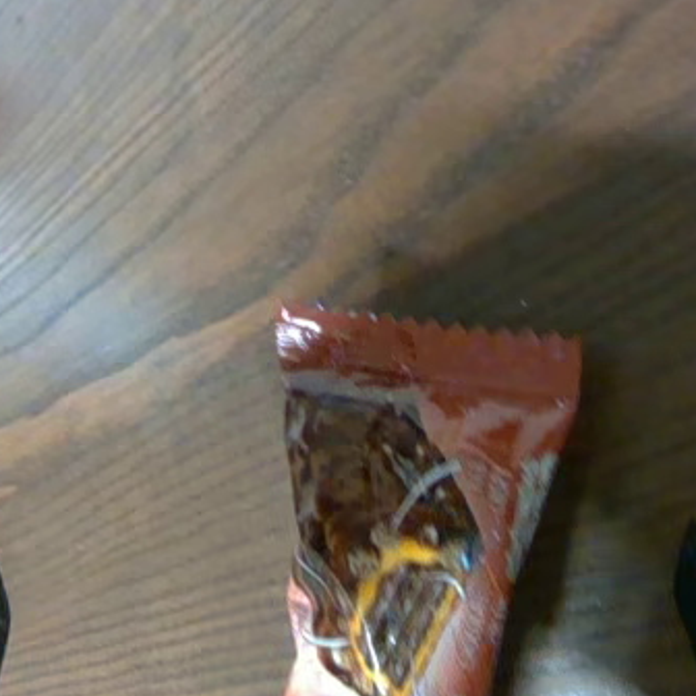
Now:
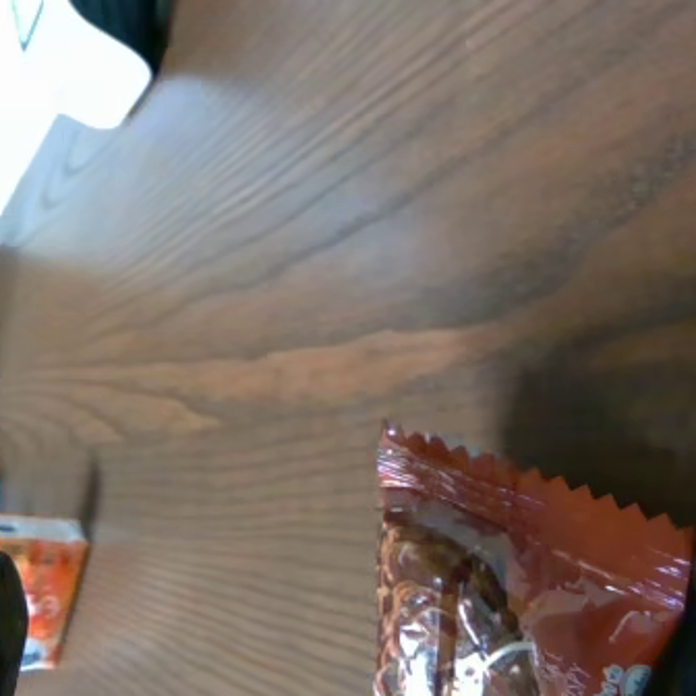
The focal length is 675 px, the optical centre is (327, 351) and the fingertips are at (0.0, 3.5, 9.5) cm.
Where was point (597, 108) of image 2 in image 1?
[307, 117]
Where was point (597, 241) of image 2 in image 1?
[329, 213]
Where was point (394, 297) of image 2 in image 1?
[172, 307]
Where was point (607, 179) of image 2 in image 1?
[326, 165]
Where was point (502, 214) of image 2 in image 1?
[251, 213]
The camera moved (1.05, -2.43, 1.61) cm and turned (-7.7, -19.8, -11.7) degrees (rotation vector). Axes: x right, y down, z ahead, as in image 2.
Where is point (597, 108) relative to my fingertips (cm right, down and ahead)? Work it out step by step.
In image 1: (307, 117)
Lens distortion: small
With the camera's turn undone = (307, 117) rotated by (7.7, 19.8, 11.7) degrees = (619, 16)
Disparity in y = 16 − 108 = -92 px
Pixels from centre = 16 − 351 = -335 px
Depth = (focal length × move down − pixels from centre × move ahead) / disparity = (675 × (-2.43) − (-335) × 1.61) / (-92) = (-1640.25 − (-539.35)) / (-92) = -1100.9 / (-92) = 12.0 cm
Right of the camera = (x − centre x) × depth / focal length = (597 − 327) × 12.0 / 675 = 4.8 cm
Down from the camera = (y − centre y) × depth / focal length = (108 − 351) × 12.0 / 675 = -4.3 cm
From the fingertips = (right, down, depth) − fingertips = (4.8, -4.3, 12.0) − (0.0, 3.5, 9.5) = (4.8, -7.8, 2.5) cm
If I closed now, would that point be between the fingertips? no
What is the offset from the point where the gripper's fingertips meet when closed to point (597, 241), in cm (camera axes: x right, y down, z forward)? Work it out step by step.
In image 1: (329, 213)
Lens distortion: small
With the camera's turn undone = (329, 213) rotated by (7.7, 19.8, 11.7) degrees = (618, 130)
Disparity in y = 130 − 241 = -111 px
Pixels from centre = 130 − 351 = -221 px
Depth = (focal length × move down − pixels from centre × move ahead) / disparity = (675 × (-2.43) − (-221) × 1.61) / (-111) = (-1640.25 − (-355.81)) / (-111) = -1284.44 / (-111) = 11.6 cm
Right of the camera = (x − centre x) × depth / focal length = (597 − 327) × 11.6 / 675 = 4.6 cm
Down from the camera = (y − centre y) × depth / focal length = (241 − 351) × 11.6 / 675 = -1.9 cm
From the fingertips = (right, down, depth) − fingertips = (4.6, -1.9, 11.6) − (0.0, 3.5, 9.5) = (4.6, -5.4, 2.1) cm
If I closed now, would that point be between the fingertips? no
